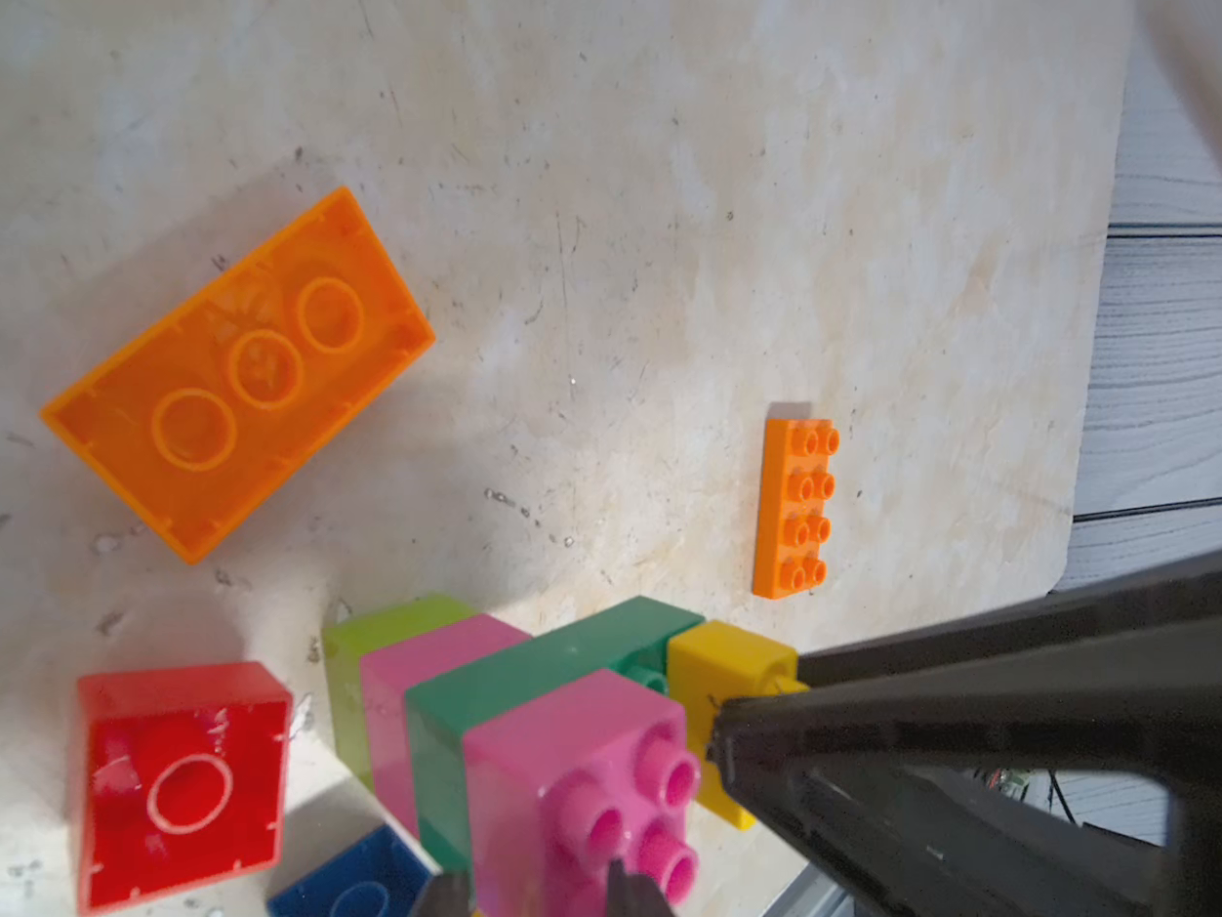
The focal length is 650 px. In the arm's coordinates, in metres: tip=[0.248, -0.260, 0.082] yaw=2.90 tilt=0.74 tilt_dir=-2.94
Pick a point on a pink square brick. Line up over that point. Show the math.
Pink square brick: at (564, 782)
Spot straight below the gripper: (521, 894)
Error right in the picture ~ 0.002 m
Error up in the picture ~ 0.019 m
Picture right, in the arm's axes = (cos(yaw), sin(yaw)) = (cos(2.90), sin(2.90)) = (-0.971, 0.239)
Picture up, in the arm's axes = (-sin(yaw), cos(yaw)) = (-0.239, -0.971)
Move = error right * picture right + error up * picture up = 0.002 * (-0.971, 0.239) + 0.019 * (-0.239, -0.971) = (-0.006, -0.018) m
Target = tip + move = (0.248, -0.260) + (-0.006, -0.018) = (0.242, -0.278) m
Distance to move = sqrt((-0.006)**2 + (-0.018)**2) = 0.019 m
Already lined up (within 0.02 m)? 0.019 < 0.02, so yes
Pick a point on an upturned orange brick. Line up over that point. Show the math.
Upturned orange brick: at (238, 372)
Spot straight below the gripper: (521, 894)
Error right in the picture ~ -0.017 m
Error up in the picture ~ 0.071 m
Picture right, in the arm's axes = (cos(yaw), sin(yaw)) = (cos(2.90), sin(2.90)) = (-0.971, 0.239)
Picture up, in the arm's axes = (-sin(yaw), cos(yaw)) = (-0.239, -0.971)
Move = error right * picture right + error up * picture up = -0.017 * (-0.971, 0.239) + 0.071 * (-0.239, -0.971) = (0.000, -0.073) m
Target = tip + move = (0.248, -0.260) + (0.000, -0.073) = (0.248, -0.333) m
Distance to move = sqrt(0.000**2 + (-0.073)**2) = 0.073 m
Already lined up (within 0.02 m)? 0.073 >= 0.02, so no
